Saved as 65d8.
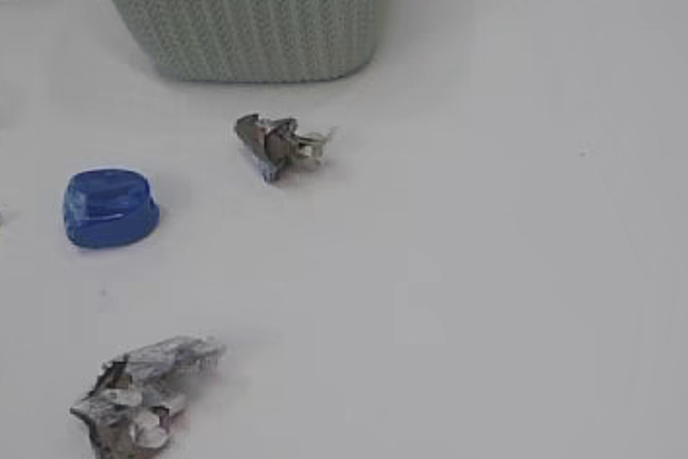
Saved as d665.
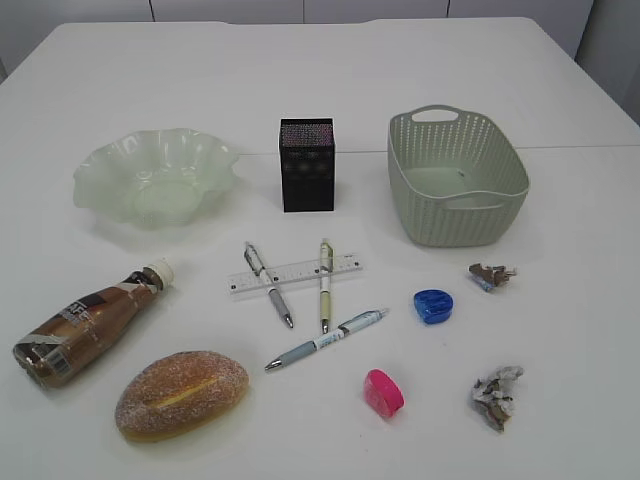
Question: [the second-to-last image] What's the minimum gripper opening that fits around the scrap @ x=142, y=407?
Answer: Best guess: 0.033 m.

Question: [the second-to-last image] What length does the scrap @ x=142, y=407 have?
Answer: About 0.057 m.

